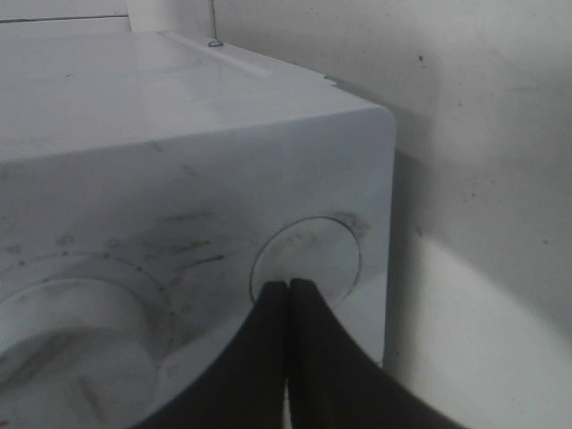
What's the z-distance of the round button at x=313, y=251 from the camera? Answer: From where the picture was taken, the round button at x=313, y=251 is about 12.9 centimeters away.
Estimate the camera's range to the surface at x=218, y=413. Answer: From the look of it, the surface at x=218, y=413 is 6.2 centimeters from the camera.
Checking: how far is the surface at x=542, y=204 from my camera right now? Answer: The distance between the camera and the surface at x=542, y=204 comes out to 10.7 centimeters.
what depth is the surface at x=136, y=194 at Answer: The distance from the camera to the surface at x=136, y=194 is 10.4 centimeters.
The surface at x=156, y=285 or the surface at x=356, y=248: which one is nearer the camera? Answer: Checking the surface at x=156, y=285 against the surface at x=356, y=248, the one with less depth is the surface at x=156, y=285.
Which object, the surface at x=304, y=262 or the surface at x=557, y=198, has more distance to the camera? Answer: Ranking the surface at x=304, y=262 and the surface at x=557, y=198 by depth, the farther comes out as the surface at x=304, y=262.
